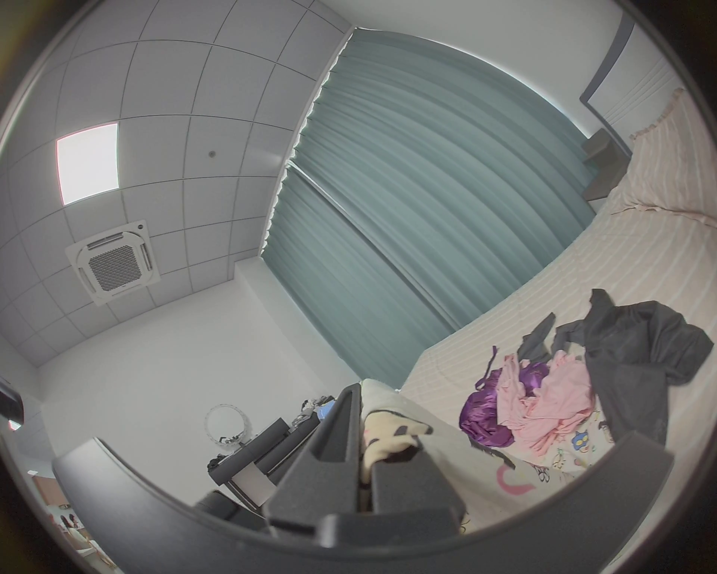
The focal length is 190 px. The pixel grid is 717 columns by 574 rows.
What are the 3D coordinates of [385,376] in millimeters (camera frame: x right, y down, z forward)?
(345, 1121, 2283)

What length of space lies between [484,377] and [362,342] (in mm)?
1779

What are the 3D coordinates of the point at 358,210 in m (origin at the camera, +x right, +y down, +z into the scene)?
(0.002, -0.708, 1.710)

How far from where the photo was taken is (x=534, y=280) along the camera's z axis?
0.829 m

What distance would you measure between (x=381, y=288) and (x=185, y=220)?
223.8 cm

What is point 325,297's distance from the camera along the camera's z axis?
2.389m

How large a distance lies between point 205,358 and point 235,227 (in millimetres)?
1749

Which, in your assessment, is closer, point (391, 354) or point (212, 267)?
point (391, 354)

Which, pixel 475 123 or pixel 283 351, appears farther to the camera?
pixel 283 351

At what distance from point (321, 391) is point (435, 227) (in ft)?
7.614

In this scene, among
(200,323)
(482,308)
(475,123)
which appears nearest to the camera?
(475,123)

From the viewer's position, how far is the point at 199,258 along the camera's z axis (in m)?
2.102

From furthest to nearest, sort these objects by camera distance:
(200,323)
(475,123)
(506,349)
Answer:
(200,323)
(475,123)
(506,349)

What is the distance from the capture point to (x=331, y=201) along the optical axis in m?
1.839

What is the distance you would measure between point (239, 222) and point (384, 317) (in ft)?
7.119

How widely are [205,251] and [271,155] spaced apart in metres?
1.466

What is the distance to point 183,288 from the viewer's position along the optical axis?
7.192 ft

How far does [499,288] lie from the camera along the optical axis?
4.103 ft

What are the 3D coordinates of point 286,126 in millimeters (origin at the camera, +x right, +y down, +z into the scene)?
(-766, -1722, 1637)

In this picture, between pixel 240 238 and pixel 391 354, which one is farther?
pixel 240 238

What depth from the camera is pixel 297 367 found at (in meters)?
2.455

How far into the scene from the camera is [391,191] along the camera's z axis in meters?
1.488

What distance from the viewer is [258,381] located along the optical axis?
2189 mm
